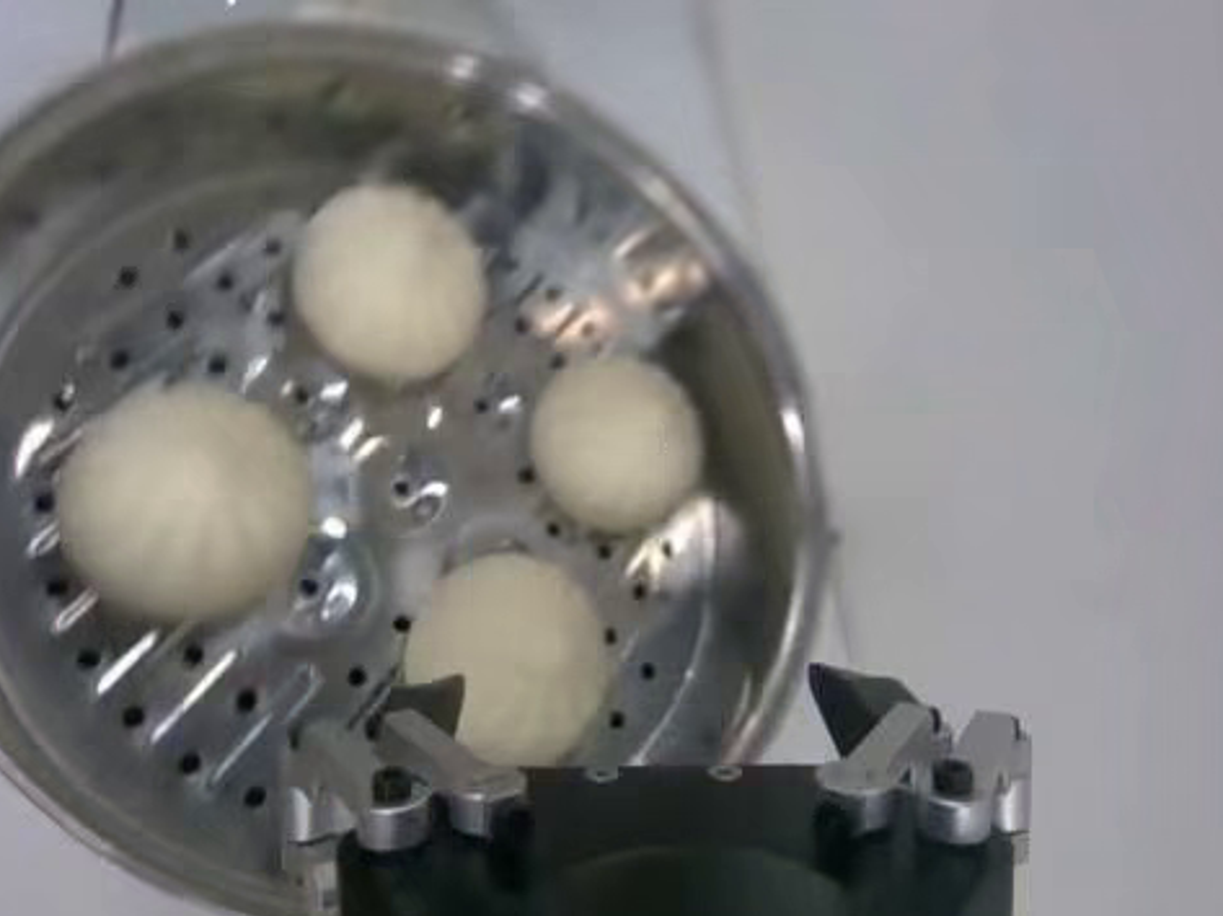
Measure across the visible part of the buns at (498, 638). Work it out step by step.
Physical size ≈ 7.0 cm
Endpoints: (443, 577), (585, 735)
Apparent size = √((585 - 443)² + (735 - 577)²) = 212 px
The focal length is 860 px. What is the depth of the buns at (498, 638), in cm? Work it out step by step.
Depth = focal length · physical size / apparent size = 860 · 7.0 / 212 = 28.4 cm
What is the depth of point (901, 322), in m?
0.547
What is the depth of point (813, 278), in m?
0.557
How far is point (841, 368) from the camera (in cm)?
54.5
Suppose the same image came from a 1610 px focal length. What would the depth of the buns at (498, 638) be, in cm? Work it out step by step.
Depth = focal length · physical size / apparent size = 1610 · 7.0 / 212 = 53.2 cm
